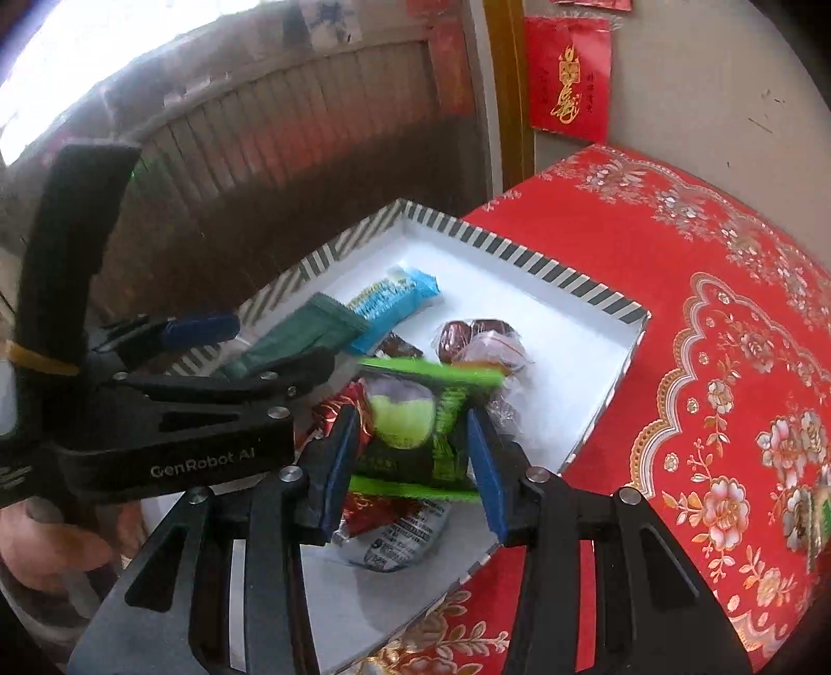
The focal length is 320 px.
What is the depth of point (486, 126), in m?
0.52
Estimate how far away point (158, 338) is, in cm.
13.2
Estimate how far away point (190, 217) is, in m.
0.30
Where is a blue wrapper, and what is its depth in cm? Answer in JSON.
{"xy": [385, 303], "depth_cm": 20.8}
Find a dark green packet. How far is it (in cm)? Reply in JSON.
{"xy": [416, 399], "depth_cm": 11.5}
